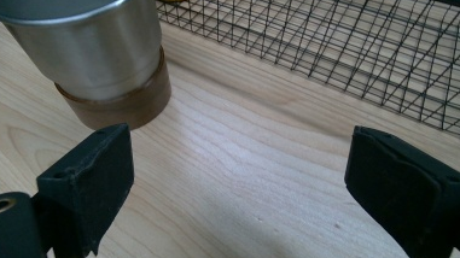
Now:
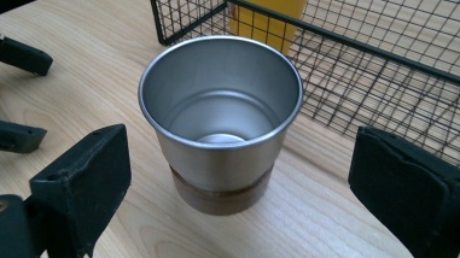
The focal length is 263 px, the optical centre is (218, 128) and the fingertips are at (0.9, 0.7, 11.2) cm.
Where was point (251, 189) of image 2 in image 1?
[143, 90]
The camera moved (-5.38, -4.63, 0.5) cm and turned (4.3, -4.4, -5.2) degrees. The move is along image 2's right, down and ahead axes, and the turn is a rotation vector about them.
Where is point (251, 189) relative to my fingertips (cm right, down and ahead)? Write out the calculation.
Match in image 1: (143, 90)
Lens distortion: small
Without the rotation = (143, 90) rotated by (-4.3, 4.4, 5.2) degrees = (168, 105)
Shift in y = 105 - 189 = -84 px
Pixels from centre = 105 - 128 = -23 px
Depth = (focal length * move down - pixels from centre * move ahead) / shift = (263 * (-4.63) - (-23) * 0.5) / (-84) = (-1217.69 - (-11.5)) / (-84) = -1206.19 / (-84) = 14.4 cm
Right of the camera = (x - centre x) * depth / focal length = (251 - 218) * 14.4 / 263 = 1.8 cm
Down from the camera = (y - centre y) * depth / focal length = (189 - 128) * 14.4 / 263 = 3.3 cm
Offset = (right, down, depth) - fingertips = (1.8, 3.3, 14.4) - (0.9, 0.7, 11.2) = (0.9, 2.6, 3.2) cm
Would the fingertips close on that exact spot? no
